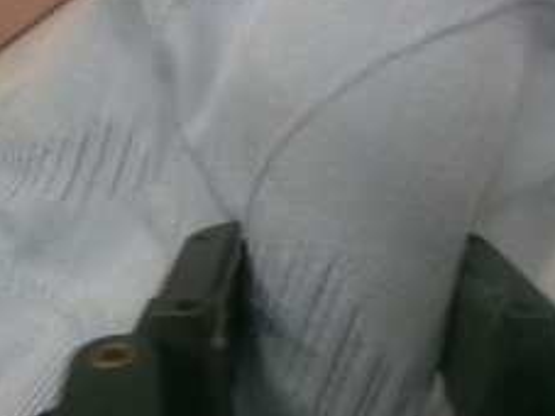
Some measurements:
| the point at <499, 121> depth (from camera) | 3.3 inches |
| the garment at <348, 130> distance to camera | 3.3 inches |
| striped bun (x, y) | not visible |
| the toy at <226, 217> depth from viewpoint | no toy visible |
